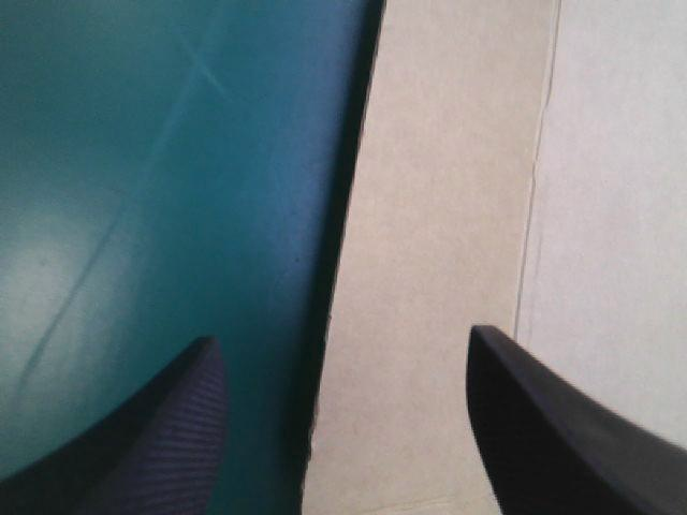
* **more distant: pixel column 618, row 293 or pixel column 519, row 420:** pixel column 618, row 293
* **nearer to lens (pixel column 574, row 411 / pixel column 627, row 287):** pixel column 574, row 411
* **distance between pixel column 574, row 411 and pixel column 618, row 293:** 0.194 m
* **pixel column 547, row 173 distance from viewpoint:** 0.255 m
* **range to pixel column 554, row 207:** 0.253 m
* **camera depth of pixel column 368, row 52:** 0.249 m
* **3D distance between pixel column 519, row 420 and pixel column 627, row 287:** 0.193 m
